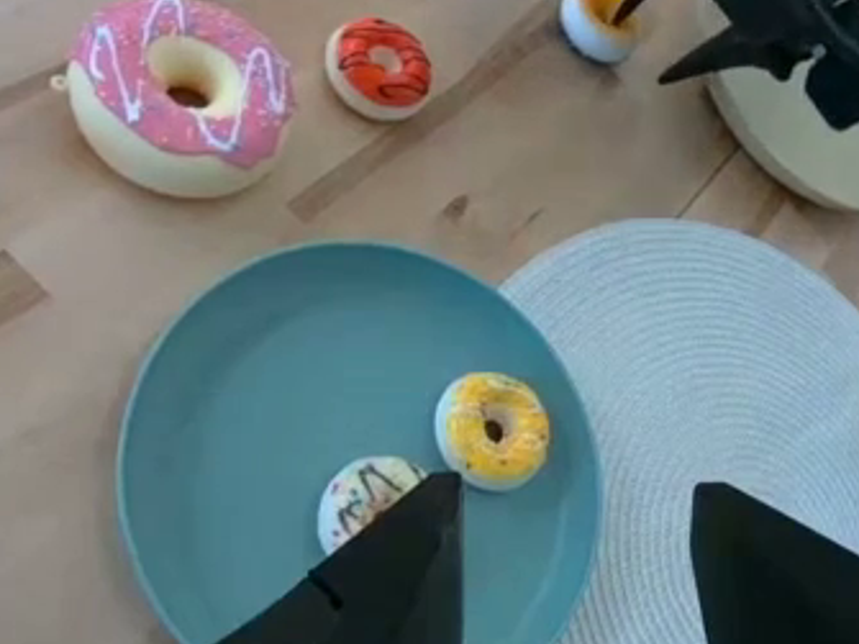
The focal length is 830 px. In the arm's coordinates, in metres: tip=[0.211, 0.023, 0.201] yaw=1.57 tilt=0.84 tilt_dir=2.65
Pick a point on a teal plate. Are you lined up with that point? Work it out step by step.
Teal plate: pixel (242, 401)
Spot straight below the gripper: (253, 624)
Error right in the image: about -0.014 m
Error up in the image: about 0.079 m
Image right, in the arm's axes = (cos(yaw), sin(yaw)) = (cos(1.57), sin(1.57)) = (0.001, 1.000)
Image up, in the arm's axes = (-sin(yaw), cos(yaw)) = (-1.000, 0.001)
Move = error right * image right + error up * image up = -0.014 * (0.001, 1.000) + 0.079 * (-1.000, 0.001) = (-0.079, -0.014) m
New position = tip + move = (0.211, 0.023) + (-0.079, -0.014) = (0.132, 0.009) m
Length of the move = sqrt((-0.079)^2 + (-0.014)^2) = 0.080 m
Lined up (within 0.02 m)? 0.080 >= 0.02, so no
